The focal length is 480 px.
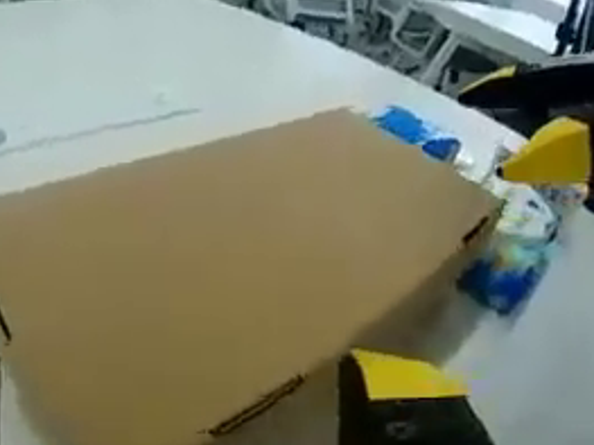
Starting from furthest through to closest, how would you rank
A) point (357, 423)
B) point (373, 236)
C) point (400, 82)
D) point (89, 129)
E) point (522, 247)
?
point (400, 82), point (89, 129), point (522, 247), point (373, 236), point (357, 423)

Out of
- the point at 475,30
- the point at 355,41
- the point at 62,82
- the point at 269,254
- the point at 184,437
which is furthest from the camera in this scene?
the point at 355,41

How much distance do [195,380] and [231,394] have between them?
13 millimetres

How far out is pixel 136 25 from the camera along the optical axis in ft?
2.515

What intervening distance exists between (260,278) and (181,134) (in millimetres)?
311

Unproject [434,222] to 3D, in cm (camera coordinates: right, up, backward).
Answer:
(8.2, -0.2, -27.4)

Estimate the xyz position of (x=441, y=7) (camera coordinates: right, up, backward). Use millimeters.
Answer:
(757, 980, -2085)

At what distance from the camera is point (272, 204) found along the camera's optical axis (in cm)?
25.1

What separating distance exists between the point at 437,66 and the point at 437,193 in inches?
82.14

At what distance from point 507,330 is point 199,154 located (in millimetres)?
275

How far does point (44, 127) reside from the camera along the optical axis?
42.5 centimetres

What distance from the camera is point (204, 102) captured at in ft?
1.815

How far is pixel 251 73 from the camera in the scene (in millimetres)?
671

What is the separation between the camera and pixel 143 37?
718mm

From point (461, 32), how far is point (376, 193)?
210.6cm

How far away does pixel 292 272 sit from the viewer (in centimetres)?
21.5

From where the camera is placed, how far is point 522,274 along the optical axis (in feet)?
1.137

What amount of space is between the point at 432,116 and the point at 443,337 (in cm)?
44.7

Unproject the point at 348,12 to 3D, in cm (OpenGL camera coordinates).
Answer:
(40.7, 137.3, -299.3)

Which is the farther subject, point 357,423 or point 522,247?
point 522,247

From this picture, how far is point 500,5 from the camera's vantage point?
380.5 cm

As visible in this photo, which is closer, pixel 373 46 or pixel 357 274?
pixel 357 274

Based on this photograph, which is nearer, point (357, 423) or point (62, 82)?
point (357, 423)
